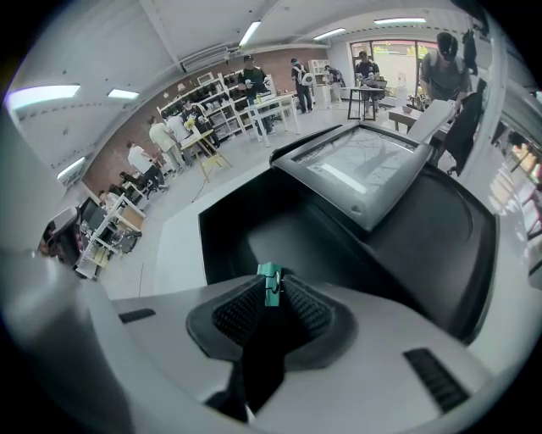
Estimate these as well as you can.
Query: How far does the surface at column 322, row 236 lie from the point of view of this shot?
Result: Around 15.4 cm.
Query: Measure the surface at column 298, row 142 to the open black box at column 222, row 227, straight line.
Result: About 16.3 cm apart.
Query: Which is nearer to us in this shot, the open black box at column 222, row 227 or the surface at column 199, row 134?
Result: The open black box at column 222, row 227, I think.
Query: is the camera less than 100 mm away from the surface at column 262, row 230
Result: No
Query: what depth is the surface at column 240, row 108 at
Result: Close to 322.5 cm.
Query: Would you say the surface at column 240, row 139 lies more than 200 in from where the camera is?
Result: No
